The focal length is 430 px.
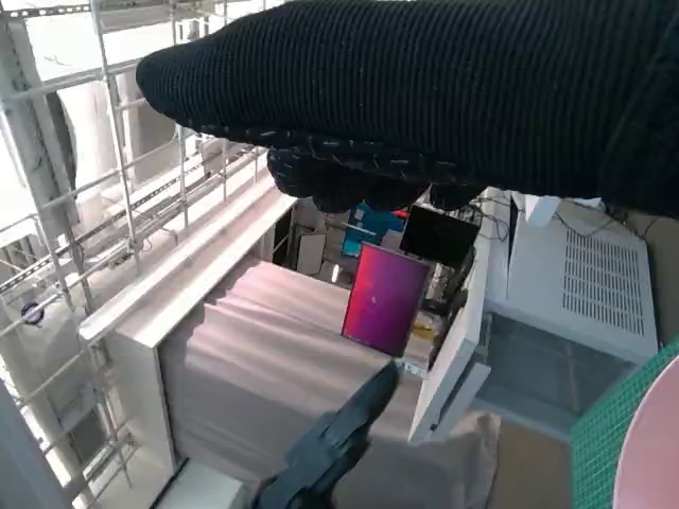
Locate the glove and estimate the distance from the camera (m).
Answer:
(424, 95), 0.068 m

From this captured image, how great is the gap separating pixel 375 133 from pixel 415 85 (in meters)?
0.010

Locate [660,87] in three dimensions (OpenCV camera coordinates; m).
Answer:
(0.041, -0.021, 0.054)

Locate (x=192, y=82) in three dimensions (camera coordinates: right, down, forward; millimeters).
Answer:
(-28, -33, 82)

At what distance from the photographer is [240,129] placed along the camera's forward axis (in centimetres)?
8.4

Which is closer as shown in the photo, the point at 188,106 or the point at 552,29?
the point at 552,29

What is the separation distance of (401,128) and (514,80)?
18 mm

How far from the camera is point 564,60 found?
0.060m

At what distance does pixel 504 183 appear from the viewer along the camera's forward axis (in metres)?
0.071

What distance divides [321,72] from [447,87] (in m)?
0.021

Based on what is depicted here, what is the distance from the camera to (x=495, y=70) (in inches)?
2.50

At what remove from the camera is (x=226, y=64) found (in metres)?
0.078

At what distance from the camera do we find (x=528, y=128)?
2.53 inches

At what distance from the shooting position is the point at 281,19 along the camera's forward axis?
76 mm

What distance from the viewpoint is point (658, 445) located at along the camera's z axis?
25.1 cm

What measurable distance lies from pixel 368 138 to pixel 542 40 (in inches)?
1.16
